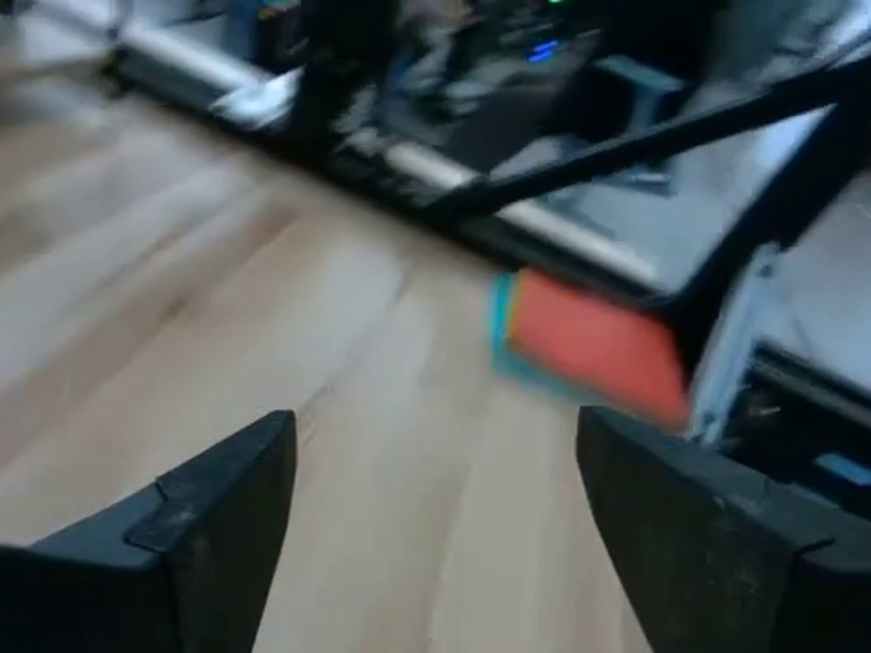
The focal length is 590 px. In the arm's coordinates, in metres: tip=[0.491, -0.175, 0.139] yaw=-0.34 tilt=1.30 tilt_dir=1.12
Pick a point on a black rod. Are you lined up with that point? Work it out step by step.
Black rod: at (802, 93)
Spot straight below the gripper: below the picture
Error right in the picture ≈ 0.259 m
Error up in the picture ≈ 0.320 m
Picture right, in the arm's axes = (cos(yaw), sin(yaw)) = (cos(-0.34), sin(-0.34)) = (0.943, -0.333)
Picture up, in the arm's axes = (-sin(yaw), cos(yaw)) = (0.333, 0.943)
Move = error right × picture right + error up × picture up = 0.259 × (0.943, -0.333) + 0.320 × (0.333, 0.943) = (0.351, 0.216) m
New position = tip + move = (0.491, -0.175) + (0.351, 0.216) = (0.842, 0.041) m
Distance to move = √(0.351² + 0.216²) = 0.412 m
Lined up (within 0.02 m)? 0.412 ≥ 0.02, so no
